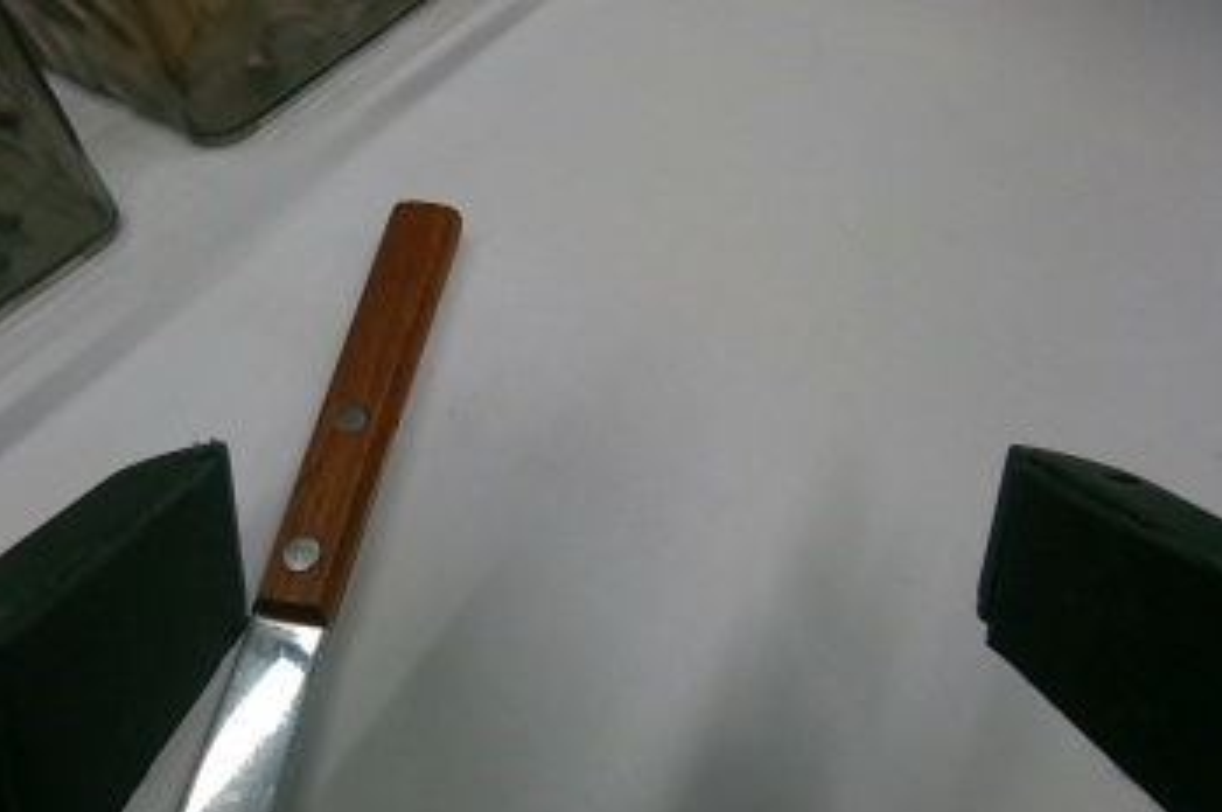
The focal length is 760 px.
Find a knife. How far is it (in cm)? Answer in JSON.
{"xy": [334, 484], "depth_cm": 13.4}
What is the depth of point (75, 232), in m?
0.173
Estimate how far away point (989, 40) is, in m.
0.233
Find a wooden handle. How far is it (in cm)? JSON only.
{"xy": [316, 537], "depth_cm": 12.8}
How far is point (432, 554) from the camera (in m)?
0.136
